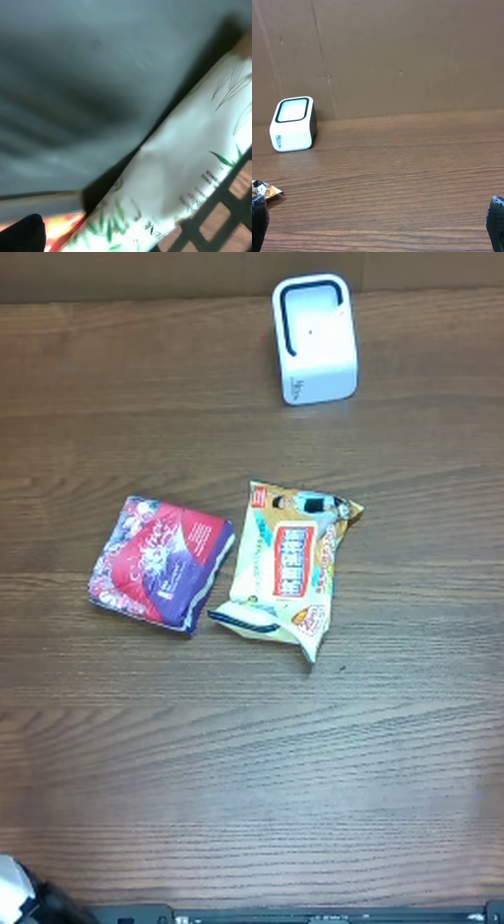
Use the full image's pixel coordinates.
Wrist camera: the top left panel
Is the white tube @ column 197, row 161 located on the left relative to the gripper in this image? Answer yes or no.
No
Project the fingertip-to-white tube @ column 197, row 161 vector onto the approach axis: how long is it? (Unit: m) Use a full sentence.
The white tube @ column 197, row 161 lies ahead of the gripper tips, along the gripper axis, by 0.066 metres.
